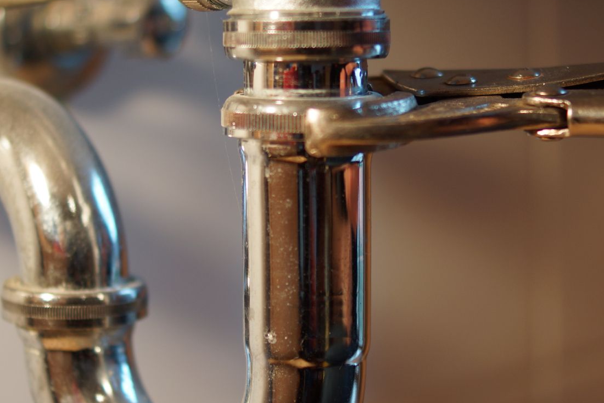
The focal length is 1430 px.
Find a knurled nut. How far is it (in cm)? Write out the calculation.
Position in the image: (73, 305)
Edge pixels: (3, 307), (147, 304)
Size in pixels = √((147 − 3)² + (307 − 304)²) = 144 px
True size ≈ 4.5 cm
Depth = focal length × true size / size in pixels = 1430 × 4.5 / 144 = 44.7 cm
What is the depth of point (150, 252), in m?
0.62
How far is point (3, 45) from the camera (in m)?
0.56
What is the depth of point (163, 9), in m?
0.56
